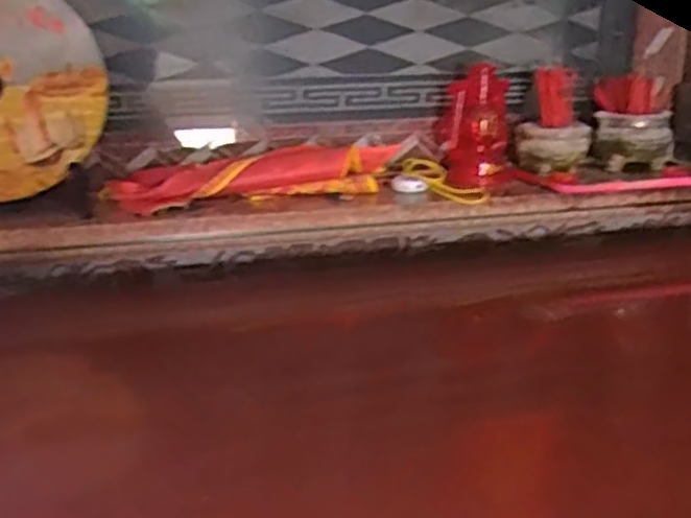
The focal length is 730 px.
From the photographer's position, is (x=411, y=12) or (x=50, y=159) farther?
(x=411, y=12)

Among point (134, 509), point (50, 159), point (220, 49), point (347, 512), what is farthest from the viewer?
point (347, 512)

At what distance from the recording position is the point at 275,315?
3.271ft

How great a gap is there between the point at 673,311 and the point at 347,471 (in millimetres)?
570

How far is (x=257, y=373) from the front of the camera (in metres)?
1.04

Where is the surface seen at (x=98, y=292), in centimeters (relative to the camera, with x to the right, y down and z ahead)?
(-31.3, 4.3, 92.2)

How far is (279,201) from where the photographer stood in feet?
2.96

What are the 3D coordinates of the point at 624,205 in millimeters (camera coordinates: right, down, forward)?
(357, -69, 931)

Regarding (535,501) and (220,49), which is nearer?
(220,49)

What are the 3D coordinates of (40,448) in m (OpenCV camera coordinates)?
(-0.402, 0.250, 0.959)

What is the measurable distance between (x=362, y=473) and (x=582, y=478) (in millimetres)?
359

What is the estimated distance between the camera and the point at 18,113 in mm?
821

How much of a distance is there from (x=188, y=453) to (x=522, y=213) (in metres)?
0.59

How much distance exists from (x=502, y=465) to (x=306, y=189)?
60.4cm

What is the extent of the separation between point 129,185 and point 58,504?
47.8 cm

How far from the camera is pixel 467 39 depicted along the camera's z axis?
1012mm

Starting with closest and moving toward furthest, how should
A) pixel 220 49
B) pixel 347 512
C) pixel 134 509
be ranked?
pixel 220 49
pixel 134 509
pixel 347 512

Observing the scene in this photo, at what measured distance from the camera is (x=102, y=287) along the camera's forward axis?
928 millimetres

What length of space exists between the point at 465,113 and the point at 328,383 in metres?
0.44

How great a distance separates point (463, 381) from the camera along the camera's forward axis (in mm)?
1146

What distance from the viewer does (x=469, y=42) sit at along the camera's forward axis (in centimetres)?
101.5

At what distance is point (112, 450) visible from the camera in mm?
1014
